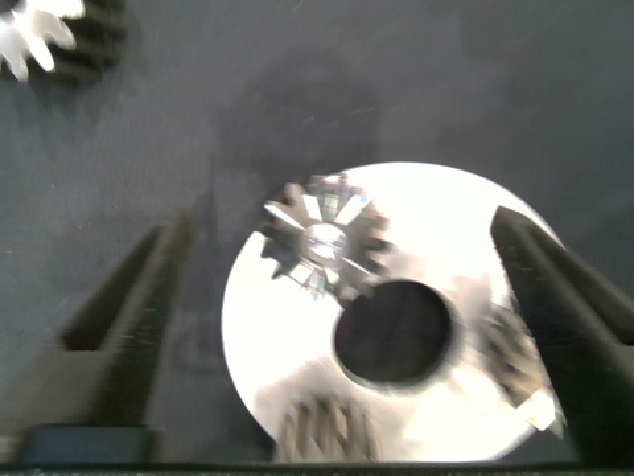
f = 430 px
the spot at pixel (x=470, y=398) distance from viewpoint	17.7 cm
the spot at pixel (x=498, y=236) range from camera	12.2 cm
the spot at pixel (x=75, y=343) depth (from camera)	7.9 cm
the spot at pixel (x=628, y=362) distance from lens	7.8 cm
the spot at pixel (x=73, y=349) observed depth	7.8 cm
